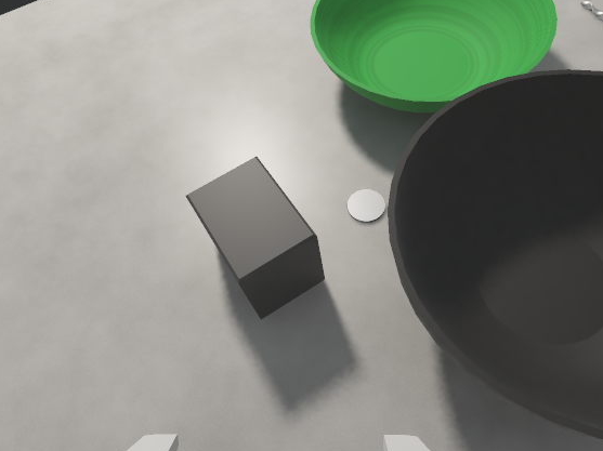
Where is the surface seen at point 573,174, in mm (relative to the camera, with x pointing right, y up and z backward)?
(151, 28, -251)

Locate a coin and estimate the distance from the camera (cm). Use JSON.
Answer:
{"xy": [366, 206], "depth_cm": 27.8}

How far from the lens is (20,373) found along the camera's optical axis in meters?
0.253

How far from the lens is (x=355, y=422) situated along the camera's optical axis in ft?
0.722

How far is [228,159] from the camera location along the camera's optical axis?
31.2 cm

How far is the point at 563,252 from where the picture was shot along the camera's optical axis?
0.809ft

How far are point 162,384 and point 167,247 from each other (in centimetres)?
8.4

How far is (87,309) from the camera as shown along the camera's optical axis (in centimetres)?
26.8

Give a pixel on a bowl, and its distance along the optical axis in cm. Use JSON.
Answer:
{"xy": [538, 244], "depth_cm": 25.0}

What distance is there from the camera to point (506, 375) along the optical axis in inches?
7.91

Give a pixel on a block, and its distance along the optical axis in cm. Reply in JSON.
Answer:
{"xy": [260, 236], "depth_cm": 21.5}

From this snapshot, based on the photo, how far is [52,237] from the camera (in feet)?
0.973

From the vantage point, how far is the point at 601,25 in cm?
33.4

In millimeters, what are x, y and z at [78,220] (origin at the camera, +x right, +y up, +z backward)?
(-147, 3, -301)

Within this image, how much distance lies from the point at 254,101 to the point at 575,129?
0.681 feet

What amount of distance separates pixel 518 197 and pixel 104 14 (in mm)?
377

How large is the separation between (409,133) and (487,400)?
0.172m
